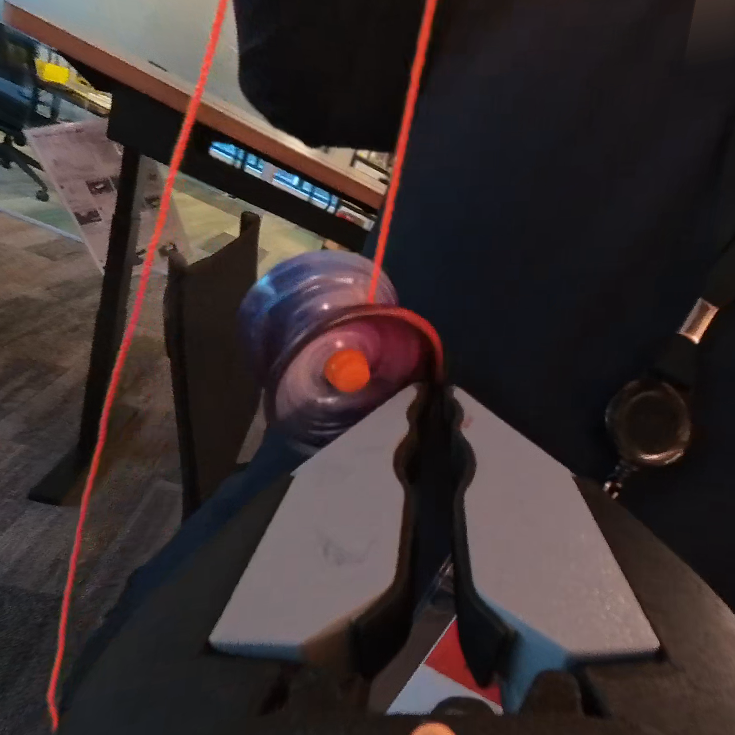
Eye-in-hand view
As far as I can tell, the purple yoyo seen at (331, 358) is 13.0 centimeters from the camera.
The camera is separated from point (14, 309) by 231.2 centimeters.
Point (103, 455) is at a depth of 167.9 centimeters.
The camera is separated from point (432, 591) by 20.8 centimeters.
From where the picture was taken, point (445, 549) is about 20.8 centimeters away.
